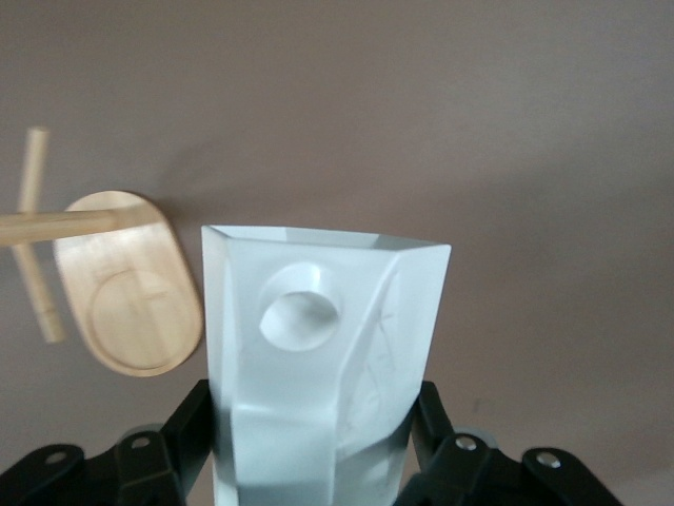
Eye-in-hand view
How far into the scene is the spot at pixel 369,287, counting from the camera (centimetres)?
11 centimetres
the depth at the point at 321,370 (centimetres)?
11 centimetres
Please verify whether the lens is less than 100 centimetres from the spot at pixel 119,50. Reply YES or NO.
YES
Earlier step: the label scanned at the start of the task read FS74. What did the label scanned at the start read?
FS74
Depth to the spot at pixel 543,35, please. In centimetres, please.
46 centimetres
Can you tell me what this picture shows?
Black gripper fingers are on either side of a glossy white angular object with a round dimple, with a light wooden stand with pegs off to the left against a plain grayish-brown surface.
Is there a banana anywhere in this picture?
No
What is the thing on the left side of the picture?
A wooden stand with pegs
